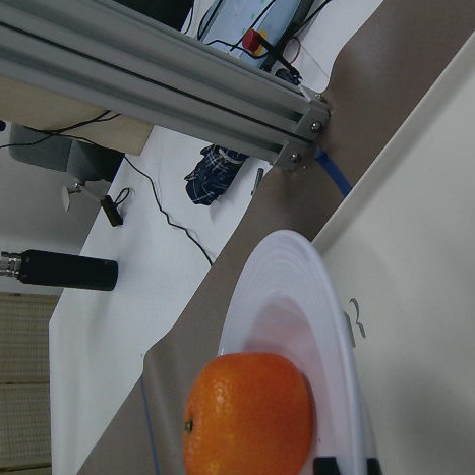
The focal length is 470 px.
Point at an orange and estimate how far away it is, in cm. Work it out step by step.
Location: (248, 414)
Opposite edges: (184, 413), (312, 413)
Size in the image = 312 − 184 = 128 px
Real size ≈ 5.4 cm
Distance from the camera = focal length × real size / size in the image = 470 × 5.4 / 128 = 19.8 cm
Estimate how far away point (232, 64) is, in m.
0.345
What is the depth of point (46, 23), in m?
0.277
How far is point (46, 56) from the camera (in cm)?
28.6
